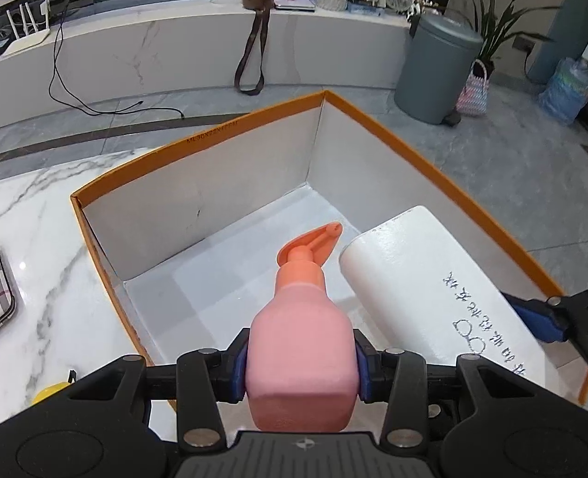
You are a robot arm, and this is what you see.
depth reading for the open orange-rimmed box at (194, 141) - 0.215 metres
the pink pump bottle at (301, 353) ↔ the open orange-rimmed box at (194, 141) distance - 0.162 metres
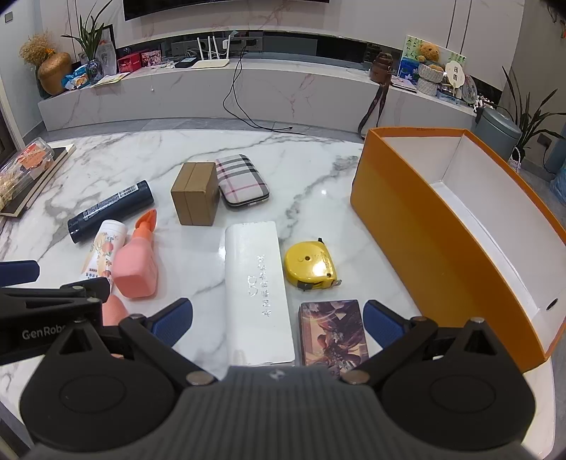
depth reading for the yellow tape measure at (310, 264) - 0.272 metres
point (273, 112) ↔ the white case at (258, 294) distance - 1.280 metres
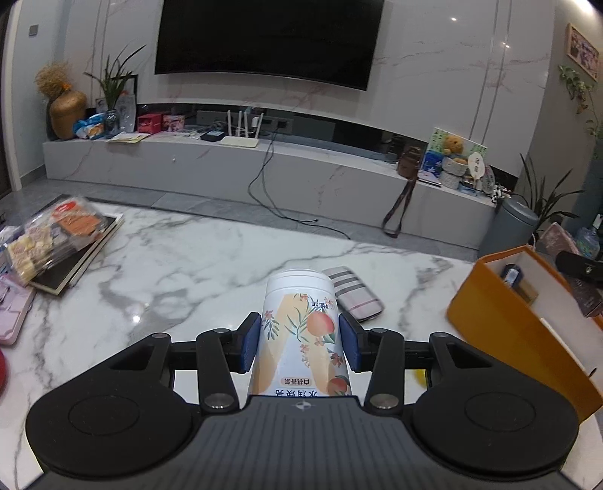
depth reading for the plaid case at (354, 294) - 0.397 metres
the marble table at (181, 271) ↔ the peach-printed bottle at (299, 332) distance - 0.341 metres
